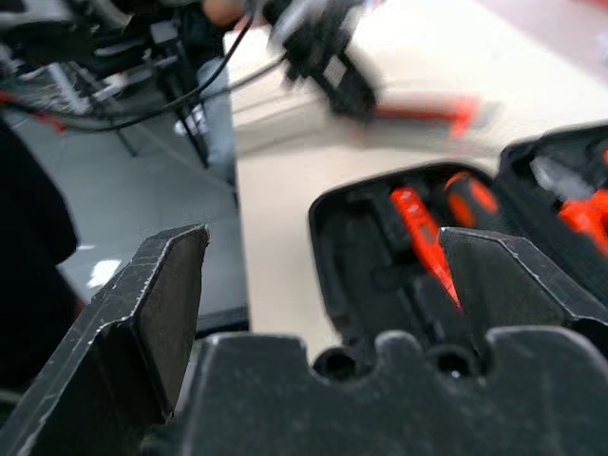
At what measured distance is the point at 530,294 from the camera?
0.219 feet

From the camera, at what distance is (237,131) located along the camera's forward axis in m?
0.406

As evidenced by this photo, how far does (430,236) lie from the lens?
245 millimetres

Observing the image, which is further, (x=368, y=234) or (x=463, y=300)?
(x=368, y=234)

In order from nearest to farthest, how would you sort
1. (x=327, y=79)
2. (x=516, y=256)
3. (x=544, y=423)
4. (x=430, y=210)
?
(x=544, y=423)
(x=516, y=256)
(x=430, y=210)
(x=327, y=79)

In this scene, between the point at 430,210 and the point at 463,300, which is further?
the point at 430,210

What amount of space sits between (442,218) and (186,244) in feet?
0.714

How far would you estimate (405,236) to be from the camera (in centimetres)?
25.1

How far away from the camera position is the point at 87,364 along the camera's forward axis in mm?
54

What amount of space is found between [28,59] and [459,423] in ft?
1.140

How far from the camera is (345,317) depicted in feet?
0.701

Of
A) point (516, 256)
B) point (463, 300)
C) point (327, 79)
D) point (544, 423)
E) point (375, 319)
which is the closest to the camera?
point (544, 423)

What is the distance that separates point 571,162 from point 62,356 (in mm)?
322

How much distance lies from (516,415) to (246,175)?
32.3 centimetres

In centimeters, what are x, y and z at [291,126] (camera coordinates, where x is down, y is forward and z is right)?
(-10.3, 39.4, -0.9)

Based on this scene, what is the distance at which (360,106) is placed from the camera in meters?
0.345

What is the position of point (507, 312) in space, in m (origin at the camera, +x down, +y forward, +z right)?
(0.017, 0.074, 0.041)

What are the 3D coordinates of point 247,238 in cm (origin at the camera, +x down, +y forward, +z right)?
(1.0, 29.3, -4.1)

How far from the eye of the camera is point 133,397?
2.42 inches

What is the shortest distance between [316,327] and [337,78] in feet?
0.702

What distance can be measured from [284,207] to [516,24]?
0.440 meters

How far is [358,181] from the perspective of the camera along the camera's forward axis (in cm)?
27.8
